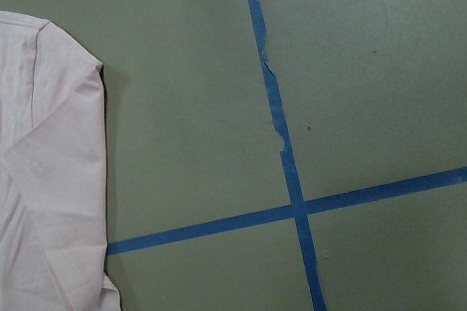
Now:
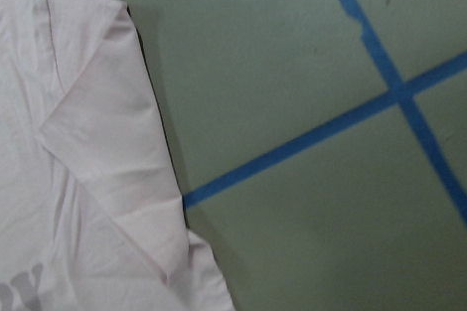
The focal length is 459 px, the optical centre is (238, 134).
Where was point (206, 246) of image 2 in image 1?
[116, 293]
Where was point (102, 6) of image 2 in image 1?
[81, 60]
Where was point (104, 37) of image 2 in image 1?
[76, 89]
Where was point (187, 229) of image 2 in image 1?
[104, 274]
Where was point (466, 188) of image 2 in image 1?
[329, 304]
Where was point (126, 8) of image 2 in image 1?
[99, 69]
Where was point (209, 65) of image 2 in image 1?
[156, 138]
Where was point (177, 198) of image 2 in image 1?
[102, 245]
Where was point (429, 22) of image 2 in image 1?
[336, 157]
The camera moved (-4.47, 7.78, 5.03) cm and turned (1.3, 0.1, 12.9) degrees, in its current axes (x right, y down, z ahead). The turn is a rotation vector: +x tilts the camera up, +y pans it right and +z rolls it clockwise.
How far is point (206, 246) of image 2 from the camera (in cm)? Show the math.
Match in image 1: (116, 293)
Lens distortion: small
With the camera's turn undone = (116, 293) rotated by (-1.3, -0.1, -12.9) degrees = (154, 328)
Disparity in y = 328 - 246 = 82 px
Pixels from centre = 328 - 134 = 194 px
Depth = (focal length · move down - pixels from centre · move ahead) / disparity = (459 · 7.78 - 194 · 5.03) / 82 = (3571.02 - 975.82) / 82 = 2595.2 / 82 = 31.6 cm
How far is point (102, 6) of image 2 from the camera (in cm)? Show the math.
Match in image 1: (81, 60)
Lens distortion: small
With the camera's turn undone = (81, 60) rotated by (-1.3, -0.1, -12.9) degrees = (69, 107)
Disparity in y = 107 - 6 = 101 px
Pixels from centre = 107 - 134 = -27 px
Depth = (focal length · move down - pixels from centre · move ahead) / disparity = (459 · 7.78 - (-27) · 5.03) / 101 = (3571.02 - (-135.81)) / 101 = 3706.83 / 101 = 36.7 cm
